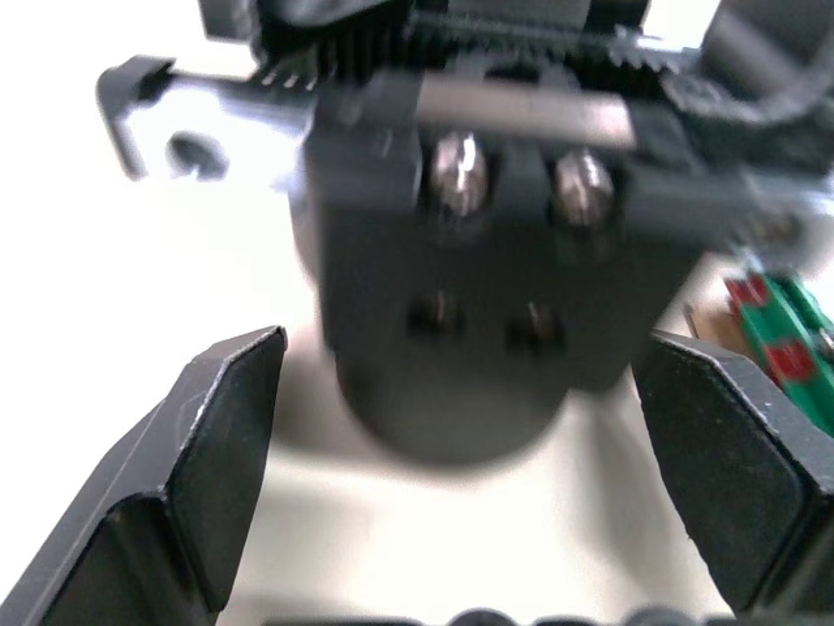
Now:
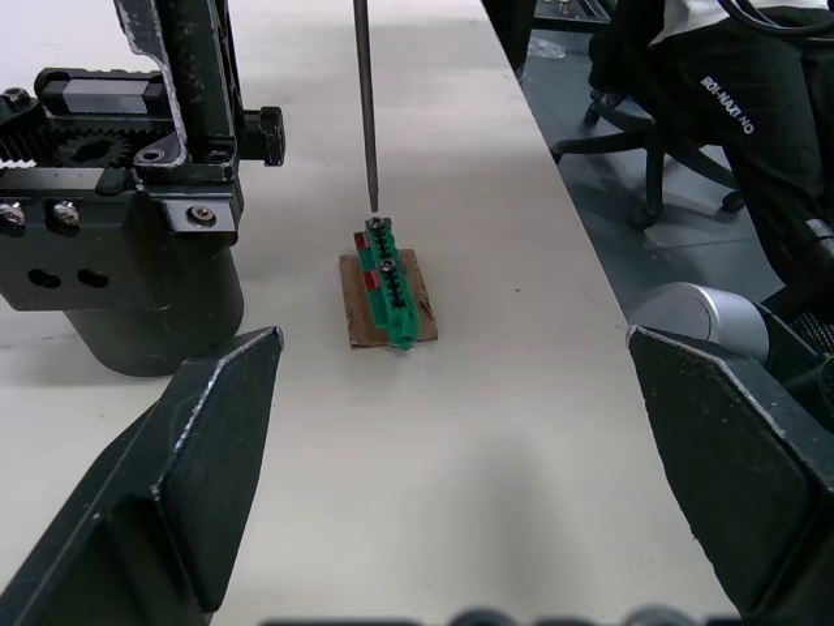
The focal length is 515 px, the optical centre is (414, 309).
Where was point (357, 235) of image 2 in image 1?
[731, 282]
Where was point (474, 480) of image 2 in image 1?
out of view
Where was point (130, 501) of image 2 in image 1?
on the gripper
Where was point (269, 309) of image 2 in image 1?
hidden
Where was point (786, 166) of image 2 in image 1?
out of view
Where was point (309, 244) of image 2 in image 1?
hidden
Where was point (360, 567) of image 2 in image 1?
out of view
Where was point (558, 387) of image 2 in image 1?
out of view
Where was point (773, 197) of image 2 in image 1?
out of view
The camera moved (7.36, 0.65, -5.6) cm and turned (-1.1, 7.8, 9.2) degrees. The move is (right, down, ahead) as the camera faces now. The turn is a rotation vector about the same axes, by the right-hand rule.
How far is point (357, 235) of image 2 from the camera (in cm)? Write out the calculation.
Match in image 1: (731, 282)
Lens distortion: small
With the camera's turn undone = (731, 282) rotated by (1.1, -7.8, -9.2) degrees = (634, 233)
Parallax in x = 634 − 357 = 277 px
Pixels from centre = 634 − 414 = 220 px
Depth = (focal length × move right − pixels from centre × move ahead) ÷ parallax = (515 × 7.36 − 220 × (-5.6)) ÷ 277 = (3790.4 − (-1232)) ÷ 277 = 5022.4 ÷ 277 = 18.1 cm
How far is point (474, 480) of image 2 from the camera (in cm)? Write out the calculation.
Match in image 1: out of view, so can't triangulate
Depth by eye ≈ 13.3 cm
